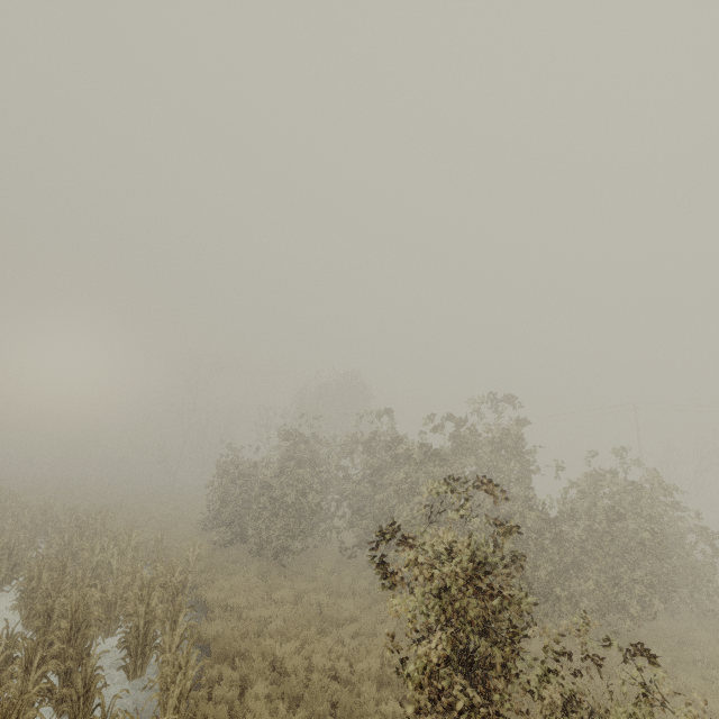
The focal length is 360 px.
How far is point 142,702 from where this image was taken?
23.5 ft

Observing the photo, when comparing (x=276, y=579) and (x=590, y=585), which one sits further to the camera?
(x=276, y=579)

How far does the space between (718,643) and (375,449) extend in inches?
507

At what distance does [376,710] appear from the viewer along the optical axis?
7.22 meters

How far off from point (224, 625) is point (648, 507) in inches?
505

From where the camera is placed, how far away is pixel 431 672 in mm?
4625

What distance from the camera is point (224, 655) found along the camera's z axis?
8.38 metres

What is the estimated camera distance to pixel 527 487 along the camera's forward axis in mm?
12648

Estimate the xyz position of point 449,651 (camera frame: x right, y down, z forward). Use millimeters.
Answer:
(1187, 3827, 4719)

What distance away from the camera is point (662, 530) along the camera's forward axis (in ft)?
35.7

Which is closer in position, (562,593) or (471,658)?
(471,658)

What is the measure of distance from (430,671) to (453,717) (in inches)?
28.1

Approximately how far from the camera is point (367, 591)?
527 inches

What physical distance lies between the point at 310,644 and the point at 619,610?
30.1 feet

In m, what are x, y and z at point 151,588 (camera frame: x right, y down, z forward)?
(-4.81, 5.28, 8.30)

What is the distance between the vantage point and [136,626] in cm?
794

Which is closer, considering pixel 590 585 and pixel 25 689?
pixel 25 689

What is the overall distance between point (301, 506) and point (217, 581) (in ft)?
13.2

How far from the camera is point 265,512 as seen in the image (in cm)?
1543

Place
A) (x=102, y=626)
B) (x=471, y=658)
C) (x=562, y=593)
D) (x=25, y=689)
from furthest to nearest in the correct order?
(x=562, y=593), (x=102, y=626), (x=25, y=689), (x=471, y=658)

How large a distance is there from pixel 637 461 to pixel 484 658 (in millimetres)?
11855

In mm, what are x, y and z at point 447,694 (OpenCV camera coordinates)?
(1045, 3975, 4262)

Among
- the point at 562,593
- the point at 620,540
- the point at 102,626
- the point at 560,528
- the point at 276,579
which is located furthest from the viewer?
the point at 276,579
